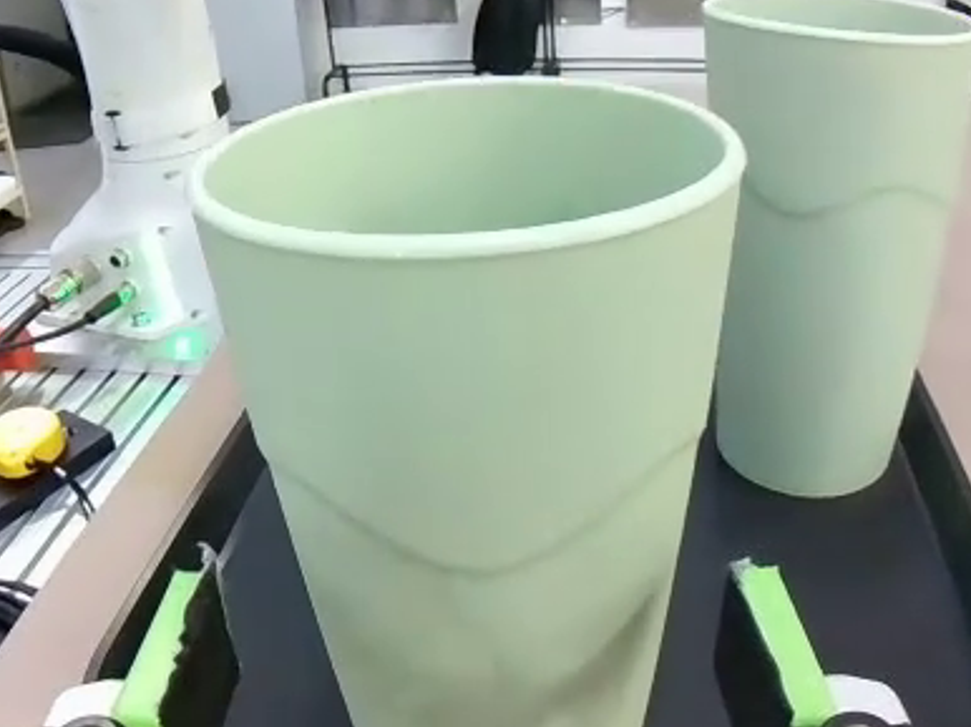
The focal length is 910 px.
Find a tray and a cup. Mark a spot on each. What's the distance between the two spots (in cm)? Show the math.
Tray: pixel (896, 577), depth ≈ 25.5 cm
Cup: pixel (471, 270), depth ≈ 10.4 cm
Gap in the image plane ≈ 16.0 cm
Depth gap = 25.5 - 10.4 = 15.1 cm
Total distance = √(gap in the image plane² + depth gap²) = √(16.0² + 15.1²) = 22.0 cm
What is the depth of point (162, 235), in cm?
68.8
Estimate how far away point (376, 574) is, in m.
0.14
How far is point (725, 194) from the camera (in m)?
0.12
